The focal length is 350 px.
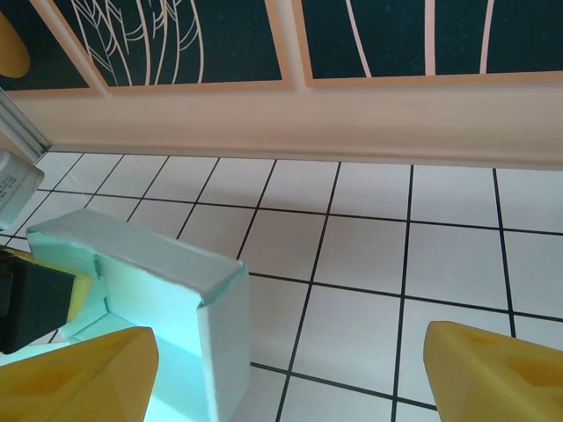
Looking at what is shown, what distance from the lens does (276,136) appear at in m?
0.550

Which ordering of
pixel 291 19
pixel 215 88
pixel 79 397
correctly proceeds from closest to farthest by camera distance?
1. pixel 79 397
2. pixel 291 19
3. pixel 215 88

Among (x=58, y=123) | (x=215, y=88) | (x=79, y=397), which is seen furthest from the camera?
(x=58, y=123)

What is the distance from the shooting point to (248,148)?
573mm

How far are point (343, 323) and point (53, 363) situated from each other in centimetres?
32.1

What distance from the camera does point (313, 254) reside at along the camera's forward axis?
421 mm

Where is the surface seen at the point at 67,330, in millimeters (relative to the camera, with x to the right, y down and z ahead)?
(-165, 89, 266)

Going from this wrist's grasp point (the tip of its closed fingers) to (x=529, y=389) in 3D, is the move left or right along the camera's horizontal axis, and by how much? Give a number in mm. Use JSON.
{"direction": "right", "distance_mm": 40}

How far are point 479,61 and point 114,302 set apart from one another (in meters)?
0.443

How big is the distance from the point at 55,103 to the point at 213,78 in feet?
1.158

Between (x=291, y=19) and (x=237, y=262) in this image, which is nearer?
(x=237, y=262)

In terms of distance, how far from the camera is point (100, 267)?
0.266 metres

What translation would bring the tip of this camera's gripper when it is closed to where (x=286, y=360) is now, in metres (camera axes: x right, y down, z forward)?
(0.003, 0.113, 0.256)

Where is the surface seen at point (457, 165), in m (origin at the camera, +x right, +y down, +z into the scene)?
(0.235, -0.065, 0.459)

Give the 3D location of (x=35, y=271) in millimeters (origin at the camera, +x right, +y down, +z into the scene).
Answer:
(-154, 36, 216)

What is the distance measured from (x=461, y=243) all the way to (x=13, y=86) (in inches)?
31.12

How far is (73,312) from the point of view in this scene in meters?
0.248

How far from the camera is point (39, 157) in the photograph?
755 mm

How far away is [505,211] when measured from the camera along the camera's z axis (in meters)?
0.403

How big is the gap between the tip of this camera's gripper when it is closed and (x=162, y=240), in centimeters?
15.2

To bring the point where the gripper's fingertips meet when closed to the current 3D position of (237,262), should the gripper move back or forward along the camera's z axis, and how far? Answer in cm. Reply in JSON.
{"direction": "forward", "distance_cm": 11.2}

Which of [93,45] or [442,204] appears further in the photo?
[93,45]

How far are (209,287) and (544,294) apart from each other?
0.336 meters

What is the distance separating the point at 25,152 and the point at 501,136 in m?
0.880

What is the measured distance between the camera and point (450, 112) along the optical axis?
436 millimetres

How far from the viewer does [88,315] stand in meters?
0.274
